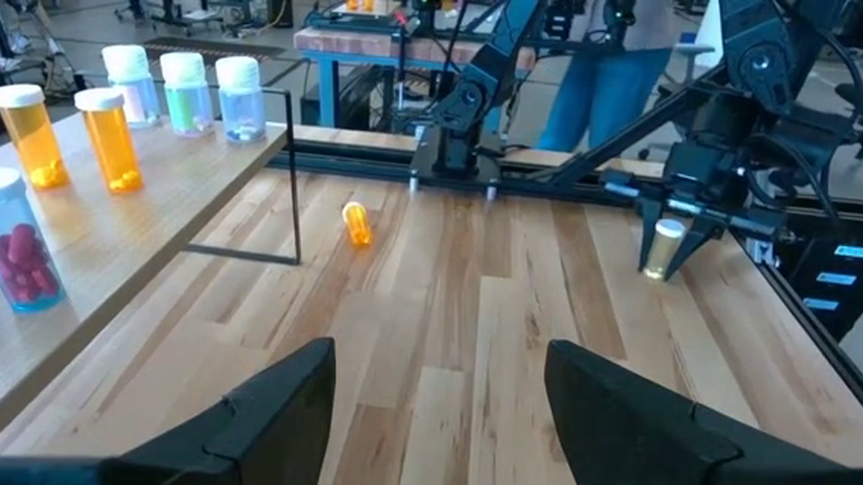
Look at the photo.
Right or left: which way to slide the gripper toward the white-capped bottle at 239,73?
left
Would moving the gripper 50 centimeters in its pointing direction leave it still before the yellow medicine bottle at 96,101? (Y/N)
N
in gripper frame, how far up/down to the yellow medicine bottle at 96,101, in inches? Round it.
2 inches up
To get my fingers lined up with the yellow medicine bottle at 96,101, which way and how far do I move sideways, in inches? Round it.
8 inches left
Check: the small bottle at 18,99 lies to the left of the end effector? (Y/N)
Y
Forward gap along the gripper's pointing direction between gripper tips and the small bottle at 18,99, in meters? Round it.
0.22 meters
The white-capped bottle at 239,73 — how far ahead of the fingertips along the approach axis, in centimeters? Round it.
33 centimeters
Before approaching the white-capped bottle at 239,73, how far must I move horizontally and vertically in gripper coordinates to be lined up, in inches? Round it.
6 inches left, 3 inches up
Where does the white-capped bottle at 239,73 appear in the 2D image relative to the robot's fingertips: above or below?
above
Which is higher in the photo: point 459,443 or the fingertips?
the fingertips
